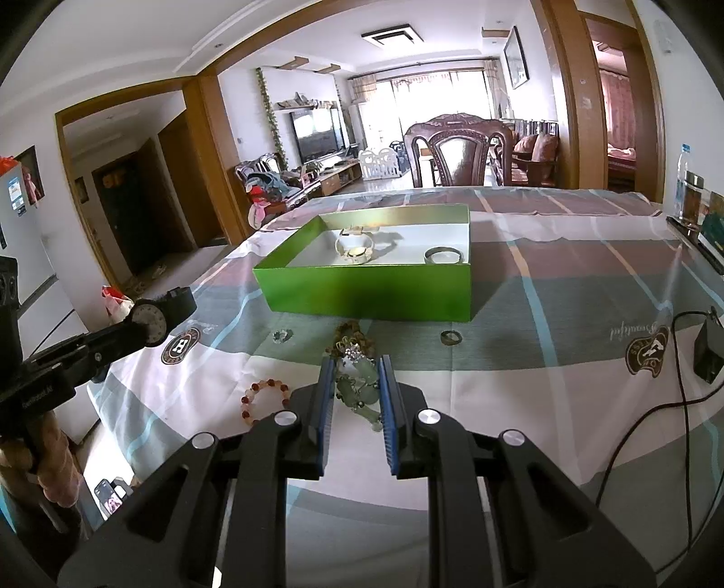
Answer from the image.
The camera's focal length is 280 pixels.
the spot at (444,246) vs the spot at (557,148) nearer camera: The spot at (444,246).
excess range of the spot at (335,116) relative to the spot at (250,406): 4.55 metres.
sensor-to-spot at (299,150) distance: 4.04 metres.
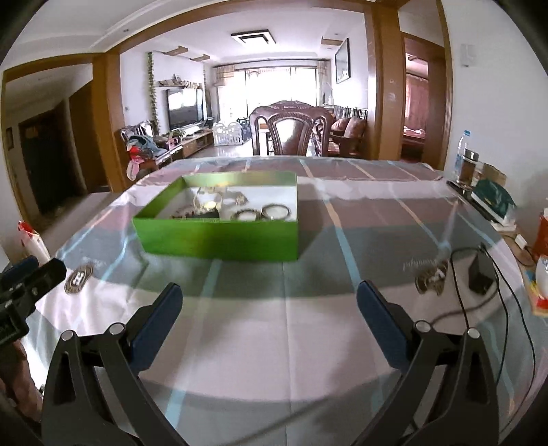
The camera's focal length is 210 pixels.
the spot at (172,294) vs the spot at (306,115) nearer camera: The spot at (172,294).
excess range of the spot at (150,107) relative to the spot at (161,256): 2.74 metres.
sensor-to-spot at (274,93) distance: 5.08 metres.
